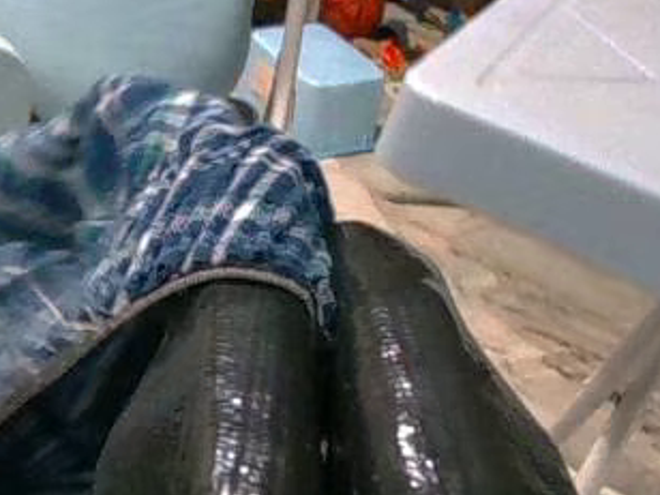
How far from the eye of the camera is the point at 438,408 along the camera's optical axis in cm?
6.5

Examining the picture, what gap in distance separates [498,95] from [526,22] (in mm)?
126

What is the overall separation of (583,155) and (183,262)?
32.2 centimetres

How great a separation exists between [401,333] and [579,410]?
2.900ft

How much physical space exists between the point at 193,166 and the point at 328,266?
2.0 cm

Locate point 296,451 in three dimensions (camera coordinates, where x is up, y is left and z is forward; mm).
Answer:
(-14, 2, 63)

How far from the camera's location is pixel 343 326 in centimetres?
7.5

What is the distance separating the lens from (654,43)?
21.52 inches

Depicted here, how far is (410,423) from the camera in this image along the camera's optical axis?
0.065 metres

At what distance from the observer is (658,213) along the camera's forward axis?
362 millimetres

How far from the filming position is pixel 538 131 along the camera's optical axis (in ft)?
1.244

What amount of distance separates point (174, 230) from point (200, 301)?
0.012 meters

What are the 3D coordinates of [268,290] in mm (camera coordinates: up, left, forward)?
(-4, 5, 74)

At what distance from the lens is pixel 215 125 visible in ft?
0.329

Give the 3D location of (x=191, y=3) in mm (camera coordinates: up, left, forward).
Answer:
(259, 146, 907)

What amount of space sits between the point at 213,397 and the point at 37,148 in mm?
85

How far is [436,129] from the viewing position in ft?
1.252

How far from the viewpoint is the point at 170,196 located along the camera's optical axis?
0.285ft
